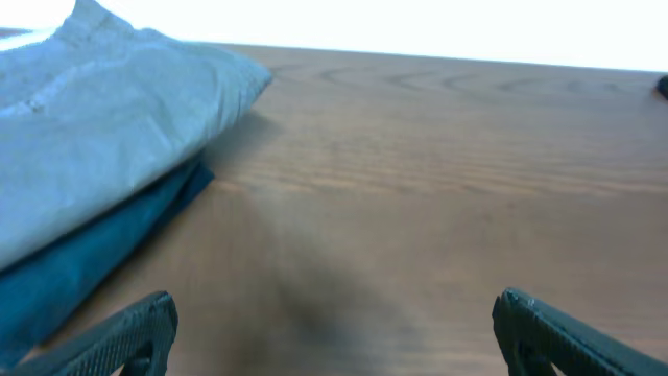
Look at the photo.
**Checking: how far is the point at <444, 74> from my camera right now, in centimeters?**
Around 57.7 cm.

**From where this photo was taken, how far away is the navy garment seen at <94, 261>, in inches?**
Around 8.7 in.

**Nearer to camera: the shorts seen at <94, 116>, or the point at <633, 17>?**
The shorts seen at <94, 116>.

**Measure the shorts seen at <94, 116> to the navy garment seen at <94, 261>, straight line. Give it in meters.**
Around 0.104 m.

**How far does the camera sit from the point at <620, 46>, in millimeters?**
Around 644 mm.

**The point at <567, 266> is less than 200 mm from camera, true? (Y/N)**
N.

